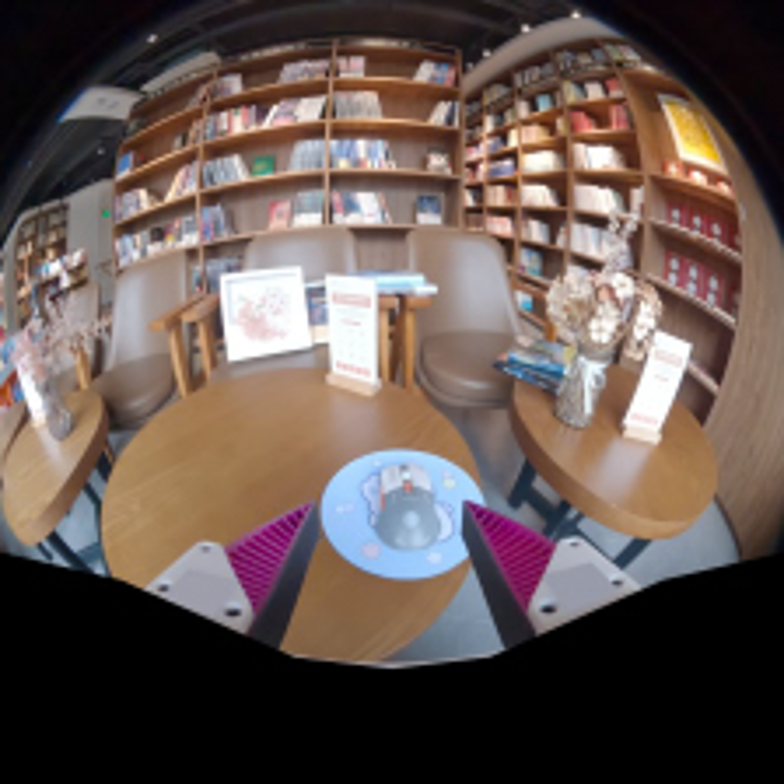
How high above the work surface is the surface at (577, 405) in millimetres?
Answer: 45 millimeters
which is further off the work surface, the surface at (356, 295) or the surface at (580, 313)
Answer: the surface at (580, 313)
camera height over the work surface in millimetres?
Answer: 306 millimeters
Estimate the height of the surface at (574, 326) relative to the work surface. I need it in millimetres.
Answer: 189 millimeters
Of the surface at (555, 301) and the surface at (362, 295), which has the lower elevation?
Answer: the surface at (362, 295)
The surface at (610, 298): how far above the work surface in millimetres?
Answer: 251 millimeters
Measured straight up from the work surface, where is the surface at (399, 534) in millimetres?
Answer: 25 millimeters
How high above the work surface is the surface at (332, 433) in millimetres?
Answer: 0 millimeters
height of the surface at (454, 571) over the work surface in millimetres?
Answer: 0 millimeters
